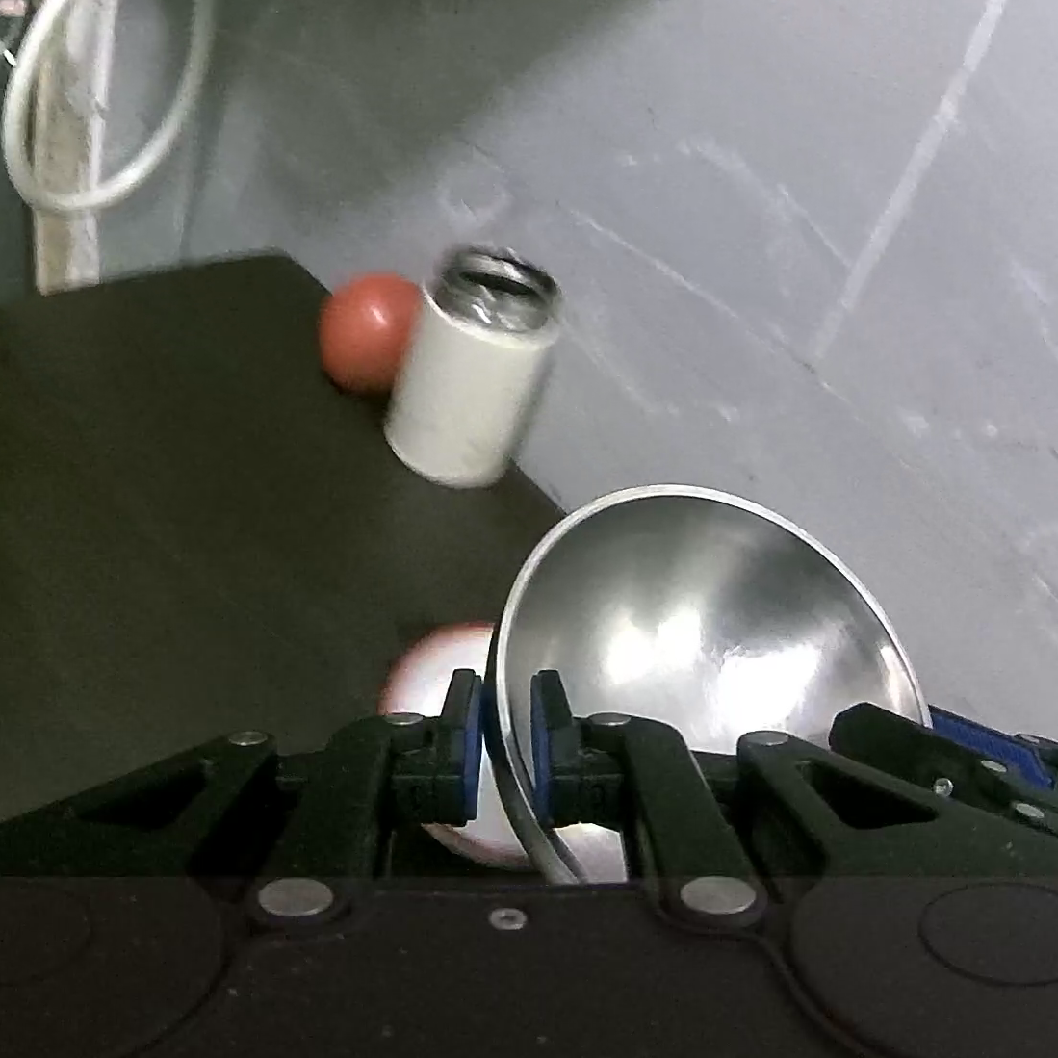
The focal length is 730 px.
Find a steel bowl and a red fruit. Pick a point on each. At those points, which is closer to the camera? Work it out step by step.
Steel bowl: pixel (694, 610), depth ≈ 20.0 cm
Red fruit: pixel (368, 320), depth ≈ 36.8 cm
Depths: 20.0 < 36.8
Closer: steel bowl
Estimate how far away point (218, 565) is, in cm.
29.6
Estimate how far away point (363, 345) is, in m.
0.370
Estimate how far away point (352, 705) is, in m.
0.271
